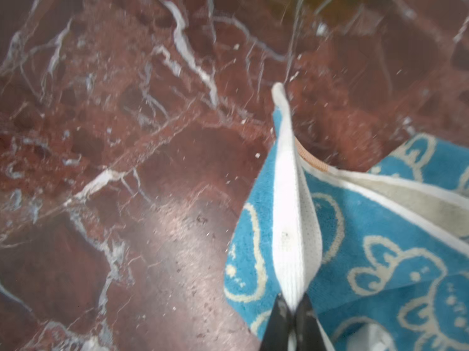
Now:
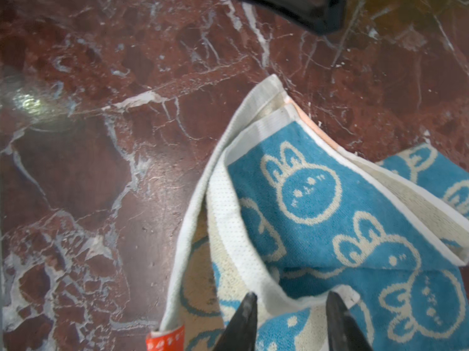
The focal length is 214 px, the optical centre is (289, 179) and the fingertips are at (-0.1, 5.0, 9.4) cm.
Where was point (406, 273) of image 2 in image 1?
[425, 284]
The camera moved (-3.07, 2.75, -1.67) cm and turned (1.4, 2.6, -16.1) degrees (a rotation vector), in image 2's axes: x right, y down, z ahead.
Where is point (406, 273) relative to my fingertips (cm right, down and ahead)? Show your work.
In image 1: (425, 284)
Lens distortion: small
Without the rotation = (425, 284) rotated by (-1.4, -2.6, 16.1) degrees = (379, 320)
Disparity in y = 320 - 273 = 47 px
Pixels from centre = 320 - 179 = 141 px
Depth = (focal length * move down - pixels from centre * move ahead) / disparity = (214 * 2.75 - 141 * (-1.67)) / 47 = (588.5 - (-235.47)) / 47 = 823.97 / 47 = 17.5 cm
Right of the camera ≈ 9.6 cm
Down from the camera ≈ 7.1 cm
Offset = (right, down, depth) - fingertips = (9.6, 7.1, 17.5) - (-0.1, 5.0, 9.4) = (9.7, 2.1, 8.1) cm
Between the fingers? no
